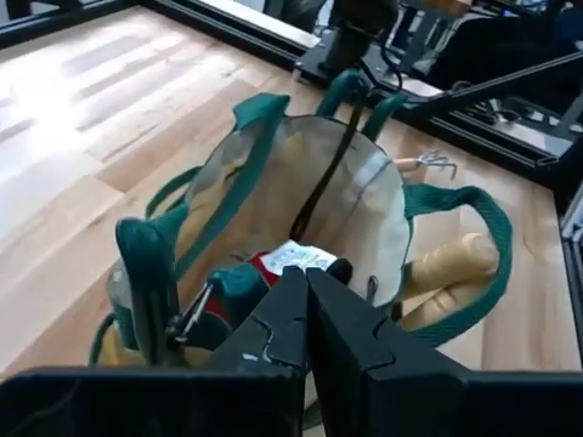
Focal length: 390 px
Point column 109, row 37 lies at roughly 23.3 in from the camera.
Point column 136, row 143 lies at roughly 17.2 in from the camera.
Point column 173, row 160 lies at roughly 17.2 in from the camera.
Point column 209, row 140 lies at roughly 18.9 in from the camera.
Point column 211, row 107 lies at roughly 21.1 in from the camera.
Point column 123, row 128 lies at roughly 17.7 in from the camera.
